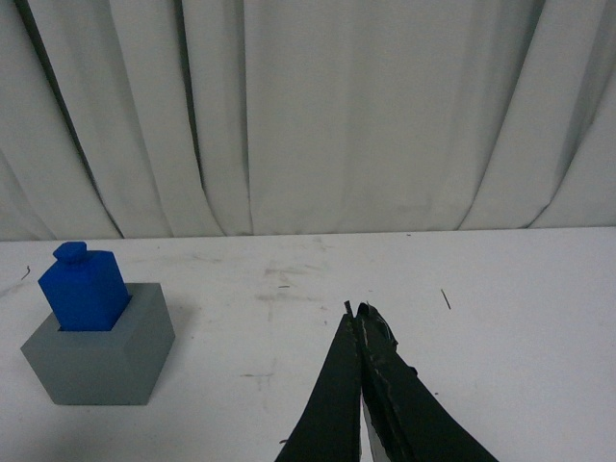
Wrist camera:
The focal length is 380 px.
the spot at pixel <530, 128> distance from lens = 0.502m
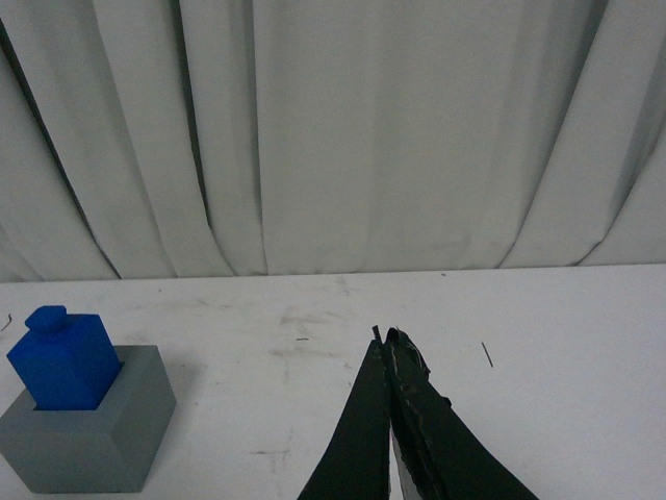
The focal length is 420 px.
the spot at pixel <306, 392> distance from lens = 0.420m
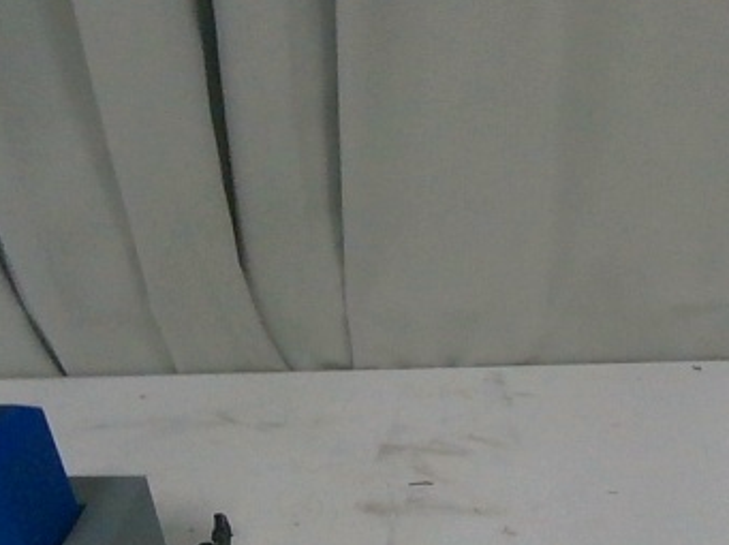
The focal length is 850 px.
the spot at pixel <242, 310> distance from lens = 0.591m
